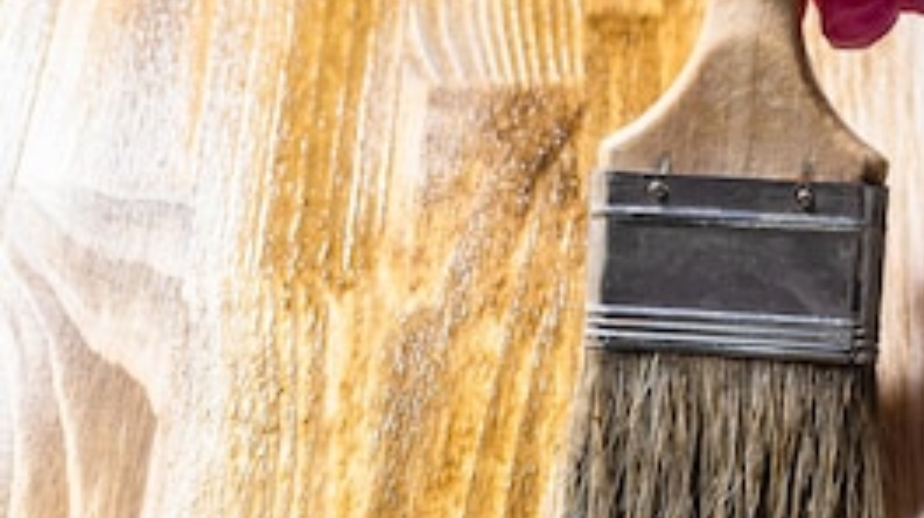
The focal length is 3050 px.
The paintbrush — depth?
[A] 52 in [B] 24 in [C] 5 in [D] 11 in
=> [B] 24 in
